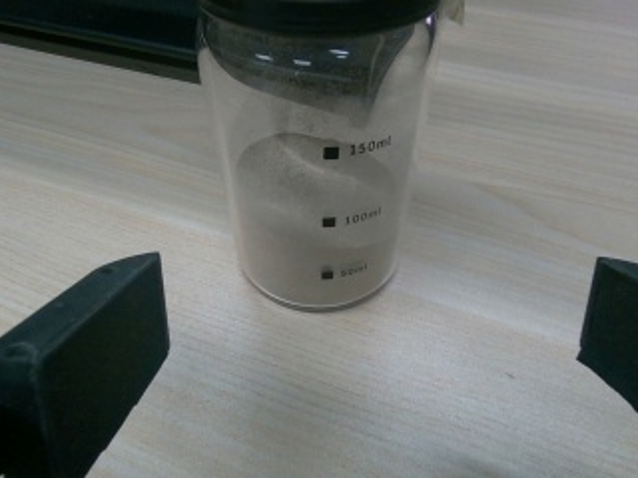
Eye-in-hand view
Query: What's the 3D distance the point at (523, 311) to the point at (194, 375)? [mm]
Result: 128 mm
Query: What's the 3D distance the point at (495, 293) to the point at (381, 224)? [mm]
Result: 64 mm
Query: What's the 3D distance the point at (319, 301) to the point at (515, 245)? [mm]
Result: 95 mm
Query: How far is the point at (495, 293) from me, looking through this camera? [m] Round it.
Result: 0.18 m
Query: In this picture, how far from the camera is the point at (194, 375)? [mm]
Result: 152 mm
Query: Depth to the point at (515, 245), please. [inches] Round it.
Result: 8 in
